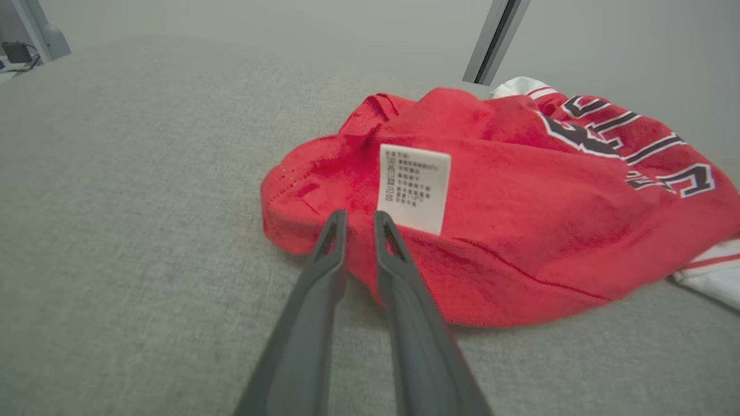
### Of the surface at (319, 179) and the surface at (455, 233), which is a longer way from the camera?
the surface at (319, 179)

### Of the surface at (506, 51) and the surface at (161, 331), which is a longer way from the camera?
the surface at (506, 51)

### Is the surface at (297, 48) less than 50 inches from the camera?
yes

